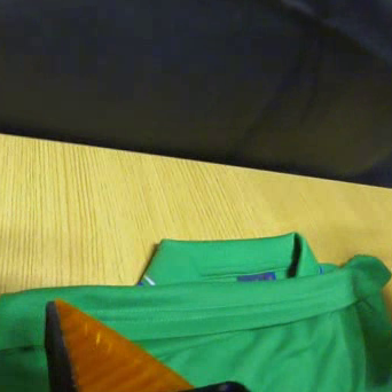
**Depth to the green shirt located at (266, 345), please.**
~22.5 centimetres

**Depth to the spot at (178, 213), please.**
~27.7 centimetres

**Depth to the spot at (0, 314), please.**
~14.6 centimetres

